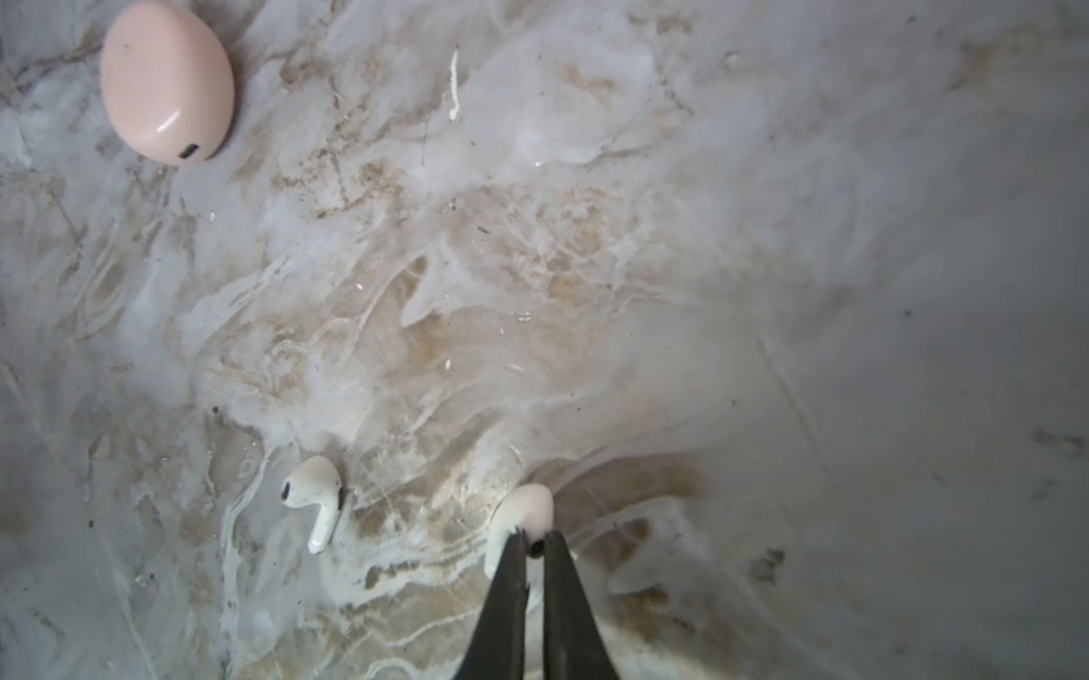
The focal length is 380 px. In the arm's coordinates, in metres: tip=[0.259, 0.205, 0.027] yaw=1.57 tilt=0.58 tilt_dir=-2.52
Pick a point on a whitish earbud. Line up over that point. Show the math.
Whitish earbud: pixel (312, 485)
Where the gripper would land: (547, 530)
Offset right in the image ≈ -0.075 m
Offset up in the image ≈ 0.006 m
Image right, in the arm's axes = (cos(yaw), sin(yaw)) = (cos(1.57), sin(1.57)) = (0.001, 1.000)
Image up, in the arm's axes = (-sin(yaw), cos(yaw)) = (-1.000, 0.001)
Move = offset right × image right + offset up × image up = -0.075 × (0.001, 1.000) + 0.006 × (-1.000, 0.001) = (-0.006, -0.075) m
Target = tip + move = (0.259, 0.205) + (-0.006, -0.075) = (0.253, 0.130) m
Distance to move = √((-0.006)² + (-0.075)²) = 0.075 m
Lined up before moving (within 0.02 m)? 0.075 ≥ 0.02, so no
